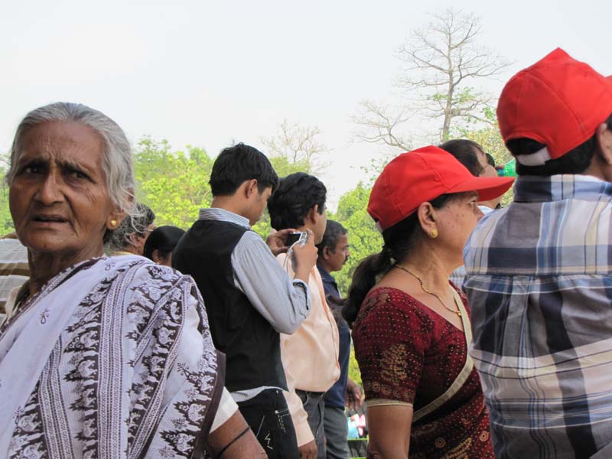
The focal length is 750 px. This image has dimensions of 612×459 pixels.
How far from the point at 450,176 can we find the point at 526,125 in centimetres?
80

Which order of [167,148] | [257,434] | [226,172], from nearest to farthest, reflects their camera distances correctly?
[257,434], [226,172], [167,148]

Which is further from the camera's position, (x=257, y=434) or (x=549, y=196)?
(x=257, y=434)

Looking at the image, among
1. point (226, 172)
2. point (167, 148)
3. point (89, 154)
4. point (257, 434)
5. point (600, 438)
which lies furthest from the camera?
point (167, 148)

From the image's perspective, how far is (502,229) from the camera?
70.1 inches

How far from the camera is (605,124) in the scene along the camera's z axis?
170cm

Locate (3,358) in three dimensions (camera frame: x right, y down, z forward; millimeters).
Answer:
(-673, 287, 1661)

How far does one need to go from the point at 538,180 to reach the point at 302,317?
6.56ft

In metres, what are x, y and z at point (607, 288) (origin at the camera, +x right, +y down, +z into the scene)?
(0.63, 0.12, 1.55)

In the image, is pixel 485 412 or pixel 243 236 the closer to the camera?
pixel 485 412

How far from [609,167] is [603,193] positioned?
105mm

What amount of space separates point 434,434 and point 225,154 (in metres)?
2.15

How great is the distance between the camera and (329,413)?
17.6ft

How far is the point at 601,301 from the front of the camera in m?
1.55

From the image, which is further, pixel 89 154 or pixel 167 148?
pixel 167 148

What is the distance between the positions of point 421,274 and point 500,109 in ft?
2.80

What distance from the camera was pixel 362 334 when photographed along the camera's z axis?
2371 mm

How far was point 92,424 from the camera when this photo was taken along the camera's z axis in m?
1.55

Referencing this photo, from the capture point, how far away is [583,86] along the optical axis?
5.57 feet

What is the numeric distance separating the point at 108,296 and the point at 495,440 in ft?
3.24

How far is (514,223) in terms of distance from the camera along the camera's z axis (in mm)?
1748

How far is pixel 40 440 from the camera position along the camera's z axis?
1539 millimetres

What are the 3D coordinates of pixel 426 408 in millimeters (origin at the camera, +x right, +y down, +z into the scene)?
(378, 562, 2340)
